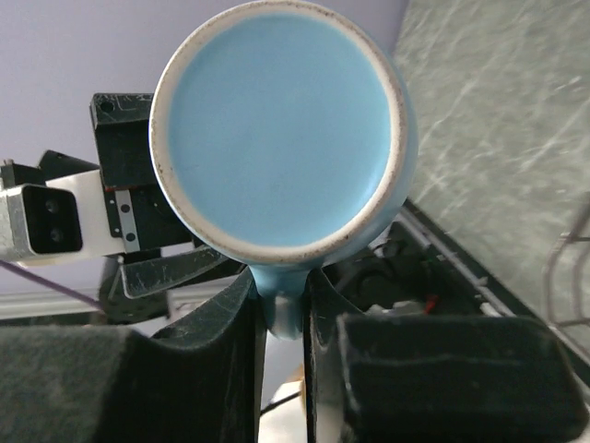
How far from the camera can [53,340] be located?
3.2cm

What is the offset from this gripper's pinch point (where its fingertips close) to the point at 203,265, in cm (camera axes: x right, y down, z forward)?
(-6.0, 1.3, 8.2)

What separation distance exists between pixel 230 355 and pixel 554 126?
1.316ft

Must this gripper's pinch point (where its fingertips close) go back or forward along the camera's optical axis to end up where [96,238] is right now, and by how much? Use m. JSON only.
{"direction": "forward", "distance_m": 0.085}

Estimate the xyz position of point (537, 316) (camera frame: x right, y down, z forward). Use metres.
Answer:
(0.240, 0.099, 0.365)

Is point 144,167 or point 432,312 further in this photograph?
point 432,312

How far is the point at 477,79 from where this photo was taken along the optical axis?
43.2cm

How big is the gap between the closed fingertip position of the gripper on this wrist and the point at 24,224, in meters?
0.157

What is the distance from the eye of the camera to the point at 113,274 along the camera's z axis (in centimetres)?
34.2

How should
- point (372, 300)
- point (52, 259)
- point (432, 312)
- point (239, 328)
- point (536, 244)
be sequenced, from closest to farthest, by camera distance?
point (239, 328)
point (52, 259)
point (536, 244)
point (372, 300)
point (432, 312)

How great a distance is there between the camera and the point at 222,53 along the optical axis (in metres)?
0.088

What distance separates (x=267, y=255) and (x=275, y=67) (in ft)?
0.148

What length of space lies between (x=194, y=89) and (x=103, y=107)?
0.174 metres

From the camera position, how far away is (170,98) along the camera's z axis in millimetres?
88

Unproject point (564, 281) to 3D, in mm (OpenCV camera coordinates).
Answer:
(249, 60, 340)

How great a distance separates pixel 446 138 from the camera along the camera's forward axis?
0.482 metres

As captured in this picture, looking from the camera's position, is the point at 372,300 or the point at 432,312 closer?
the point at 372,300

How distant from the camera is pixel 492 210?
41.4 cm

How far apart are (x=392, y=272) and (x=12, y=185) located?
38.7 centimetres

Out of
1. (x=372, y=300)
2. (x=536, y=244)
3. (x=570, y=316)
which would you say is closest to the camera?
(x=570, y=316)

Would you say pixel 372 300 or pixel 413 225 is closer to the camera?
pixel 372 300

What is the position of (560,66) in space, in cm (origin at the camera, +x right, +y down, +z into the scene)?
(24.7, -14.5, 34.3)

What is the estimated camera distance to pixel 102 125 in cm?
22.4

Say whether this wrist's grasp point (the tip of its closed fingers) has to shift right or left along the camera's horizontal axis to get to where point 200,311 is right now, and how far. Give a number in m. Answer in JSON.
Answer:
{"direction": "left", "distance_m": 0.021}

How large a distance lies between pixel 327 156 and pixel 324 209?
0.013m

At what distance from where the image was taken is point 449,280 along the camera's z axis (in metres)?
0.465

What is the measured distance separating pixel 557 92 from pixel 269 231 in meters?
0.383
